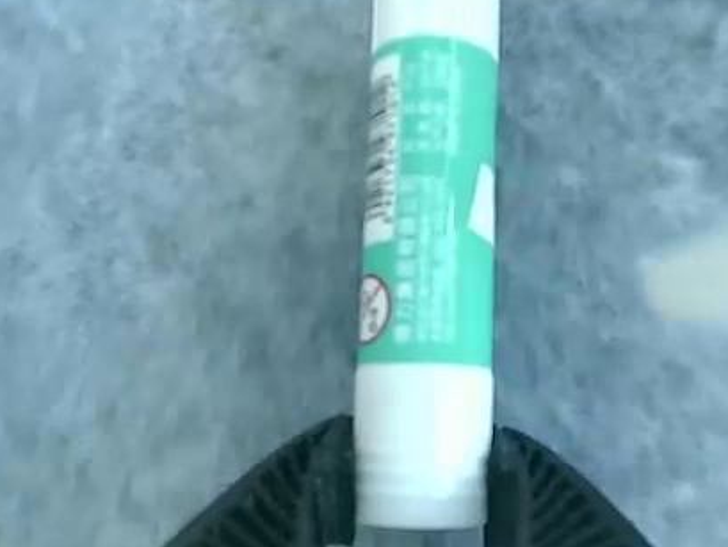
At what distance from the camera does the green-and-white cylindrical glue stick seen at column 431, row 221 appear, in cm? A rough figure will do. 11 cm.
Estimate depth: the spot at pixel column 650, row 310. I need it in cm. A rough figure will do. 13 cm.
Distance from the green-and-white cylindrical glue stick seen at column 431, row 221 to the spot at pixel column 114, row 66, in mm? 75 mm.
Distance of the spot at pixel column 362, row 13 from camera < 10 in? Yes.
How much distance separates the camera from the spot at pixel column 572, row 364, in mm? 127 mm.
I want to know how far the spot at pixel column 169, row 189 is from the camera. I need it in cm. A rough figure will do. 15 cm.
